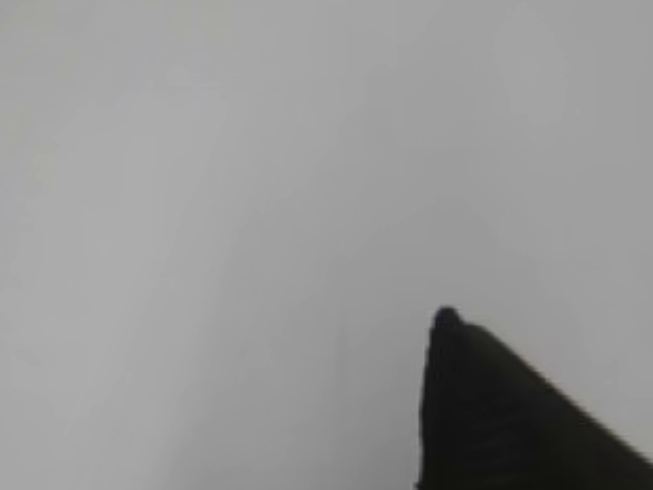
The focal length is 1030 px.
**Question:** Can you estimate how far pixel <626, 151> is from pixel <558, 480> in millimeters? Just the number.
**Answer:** 363

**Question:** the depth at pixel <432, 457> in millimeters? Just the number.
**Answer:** 120

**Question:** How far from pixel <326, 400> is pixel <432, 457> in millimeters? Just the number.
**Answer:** 244

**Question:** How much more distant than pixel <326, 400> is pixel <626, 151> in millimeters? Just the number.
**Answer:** 71

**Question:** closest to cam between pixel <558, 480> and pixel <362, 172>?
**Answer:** pixel <558, 480>

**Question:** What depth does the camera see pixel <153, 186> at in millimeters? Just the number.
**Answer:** 400

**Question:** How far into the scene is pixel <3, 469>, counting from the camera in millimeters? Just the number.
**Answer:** 336

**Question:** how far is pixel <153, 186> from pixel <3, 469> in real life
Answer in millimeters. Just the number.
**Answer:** 122

